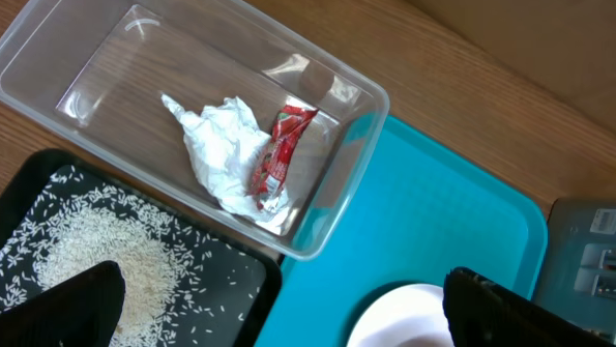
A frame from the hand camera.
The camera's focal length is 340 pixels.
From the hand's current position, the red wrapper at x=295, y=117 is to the right.
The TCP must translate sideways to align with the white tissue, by 0.062 m left.
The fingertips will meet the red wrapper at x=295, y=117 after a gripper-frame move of 0.010 m right, 0.054 m down and 0.304 m forward.
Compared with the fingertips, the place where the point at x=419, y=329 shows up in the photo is lower.
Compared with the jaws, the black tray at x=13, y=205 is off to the left.
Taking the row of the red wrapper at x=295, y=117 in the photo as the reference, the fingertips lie below it.
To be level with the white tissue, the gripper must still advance 0.250 m.
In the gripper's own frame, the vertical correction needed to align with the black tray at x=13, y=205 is 0.109 m down.
